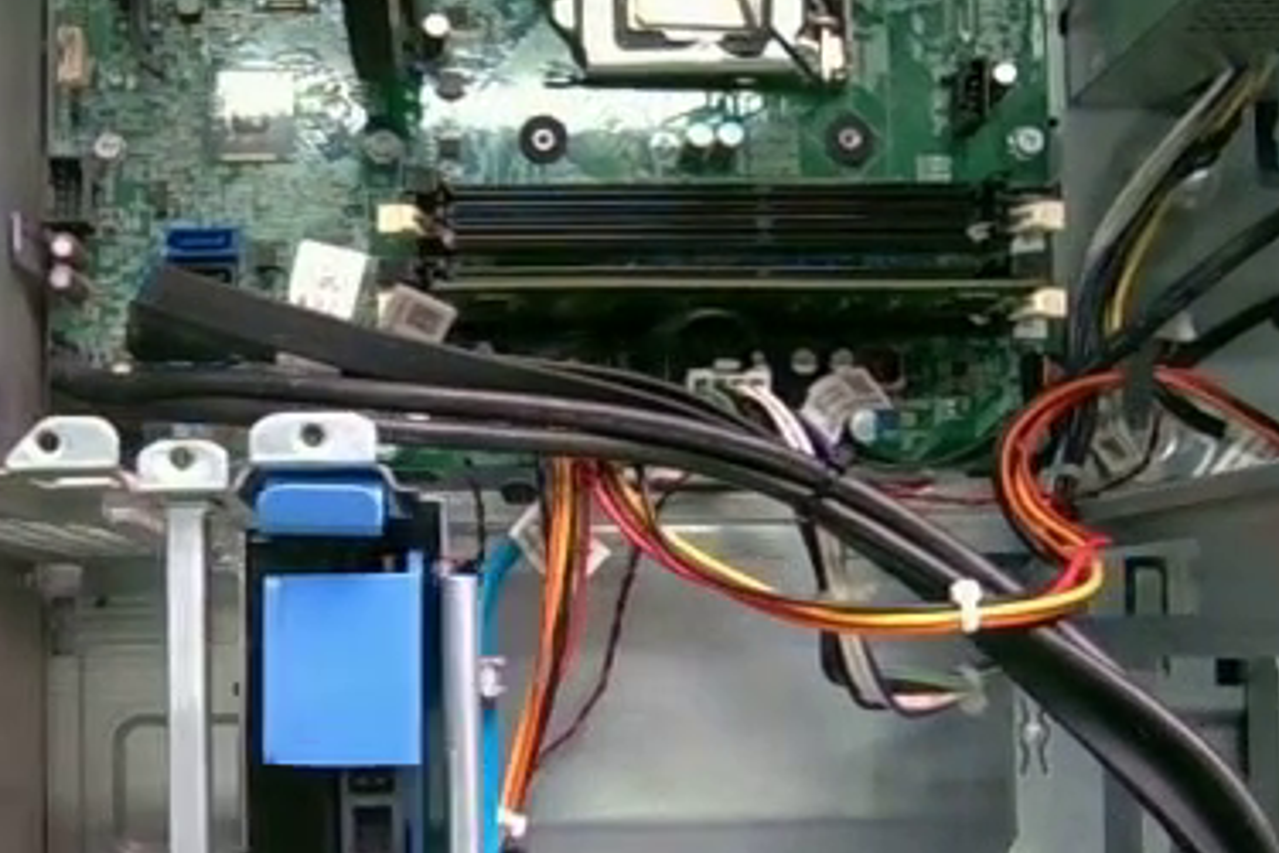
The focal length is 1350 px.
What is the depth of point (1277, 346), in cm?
33.7
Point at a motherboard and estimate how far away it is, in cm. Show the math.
Location: (649, 73)
Edges: (49, 121), (1048, 121)
Span in pixels = 1048 - 49 = 999 px
True span ≈ 24.3 cm
Distance = focal length · true span / span in pixels = 1350 · 24.3 / 999 = 32.8 cm
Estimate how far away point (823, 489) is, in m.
0.263
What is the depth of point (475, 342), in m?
0.318
